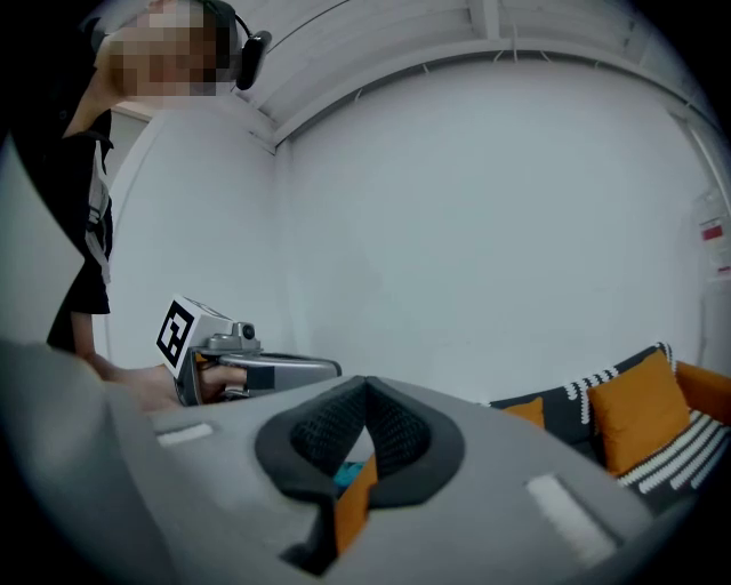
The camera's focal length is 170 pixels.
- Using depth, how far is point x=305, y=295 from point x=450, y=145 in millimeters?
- roughly 1192 millimeters
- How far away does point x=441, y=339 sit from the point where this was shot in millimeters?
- roughly 708 millimeters
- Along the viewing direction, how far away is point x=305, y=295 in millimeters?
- roughly 1005 millimeters
